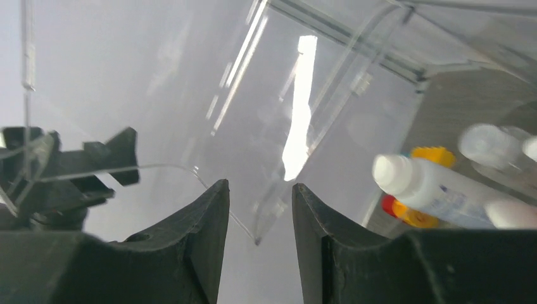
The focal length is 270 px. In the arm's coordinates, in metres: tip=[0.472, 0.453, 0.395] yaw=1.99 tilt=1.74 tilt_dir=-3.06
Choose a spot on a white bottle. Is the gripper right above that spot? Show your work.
White bottle: pixel (437, 191)
Going straight down, the gripper lands: right of the image
Offset right in the image: about 0.027 m, after correcting for the viewing angle (in raw pixels, the point is left of the landing spot)
Offset up in the image: about 0.051 m
Image right, in the arm's axes = (cos(yaw), sin(yaw)) = (cos(1.99), sin(1.99)) = (-0.407, 0.913)
Image up, in the arm's axes = (-sin(yaw), cos(yaw)) = (-0.913, -0.407)
Move = offset right * image right + offset up * image up = 0.027 * (-0.407, 0.913) + 0.051 * (-0.913, -0.407) = (-0.058, 0.004) m
Goal = tip + move = (0.472, 0.453) + (-0.058, 0.004) = (0.414, 0.457) m
Distance to move = sqrt((-0.058)^2 + 0.004^2) = 0.058 m
Lined up (within 0.02 m)? 0.058 >= 0.02, so no
